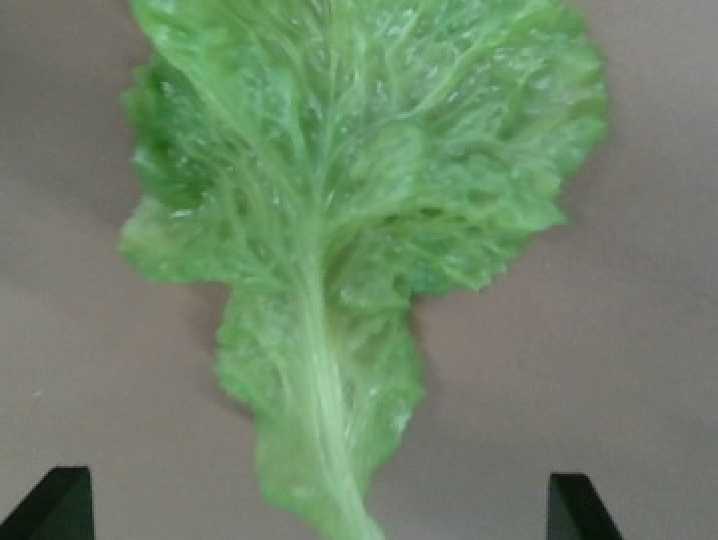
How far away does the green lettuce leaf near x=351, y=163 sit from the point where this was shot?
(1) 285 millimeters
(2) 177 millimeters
2

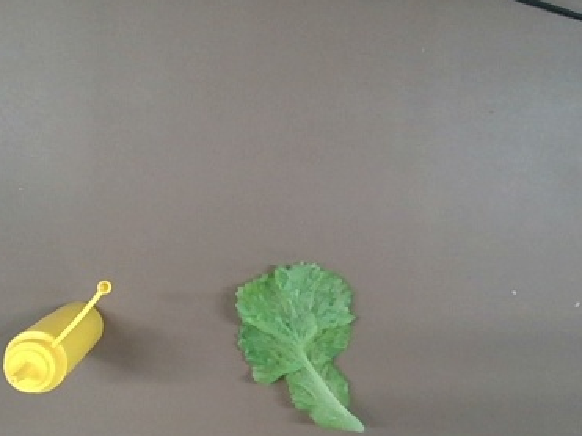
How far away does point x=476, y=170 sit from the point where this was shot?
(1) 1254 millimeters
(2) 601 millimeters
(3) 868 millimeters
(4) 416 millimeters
2

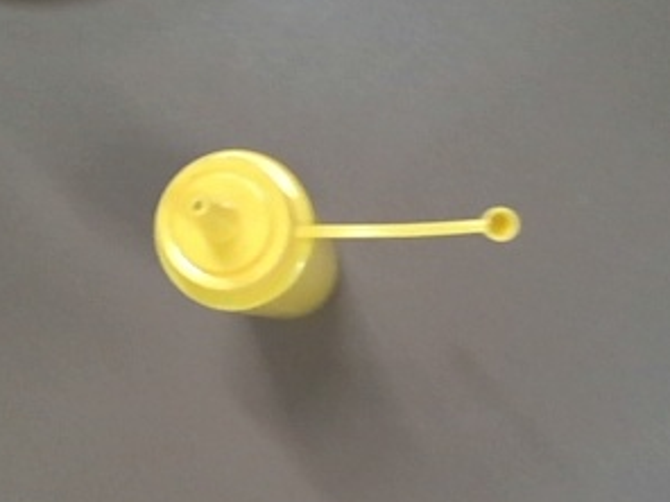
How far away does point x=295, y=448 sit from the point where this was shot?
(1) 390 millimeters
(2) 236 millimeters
1

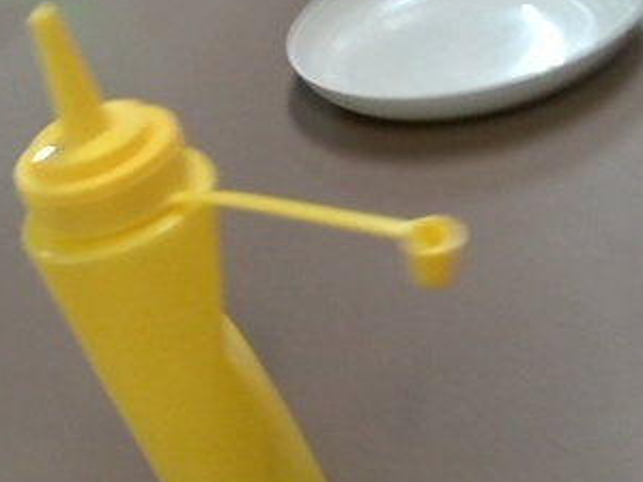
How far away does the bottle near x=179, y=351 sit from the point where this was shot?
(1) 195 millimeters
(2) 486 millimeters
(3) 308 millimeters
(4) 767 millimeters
1

